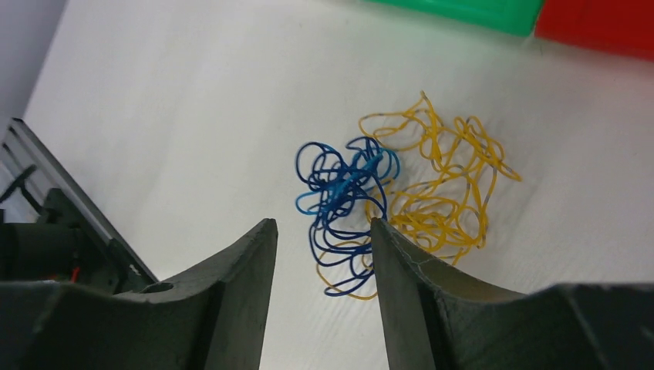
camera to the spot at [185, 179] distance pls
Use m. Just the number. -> 0.319
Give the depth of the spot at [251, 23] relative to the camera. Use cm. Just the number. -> 30.3
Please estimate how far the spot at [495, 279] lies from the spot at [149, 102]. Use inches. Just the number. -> 14.5
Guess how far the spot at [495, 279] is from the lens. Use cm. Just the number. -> 18.5
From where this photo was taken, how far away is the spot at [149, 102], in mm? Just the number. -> 364
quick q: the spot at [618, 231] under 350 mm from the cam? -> yes
